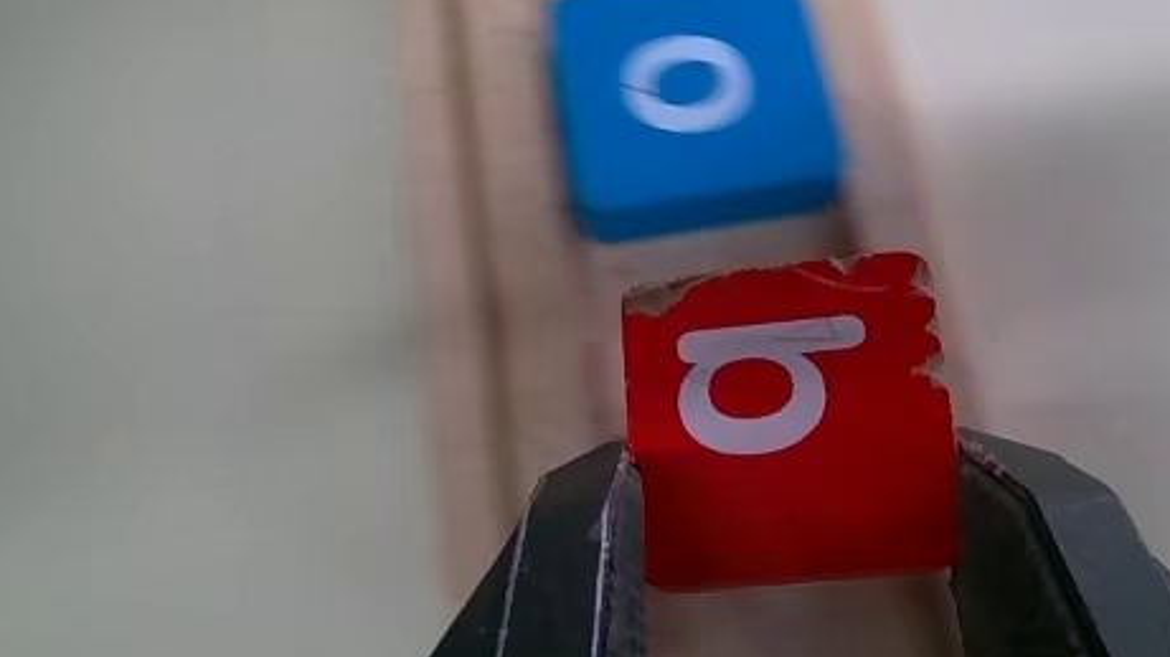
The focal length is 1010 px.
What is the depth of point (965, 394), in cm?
11.6
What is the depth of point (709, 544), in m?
0.093
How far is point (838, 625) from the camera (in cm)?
10.8
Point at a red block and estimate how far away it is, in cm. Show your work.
Position in the image: (788, 402)
Endpoints: (633, 445), (950, 407)
Size in the image = √((950 − 633)² + (445 − 407)²) = 319 px
Real size ≈ 3.0 cm
Depth = focal length × real size / size in the image = 1010 × 3.0 / 319 = 9.5 cm
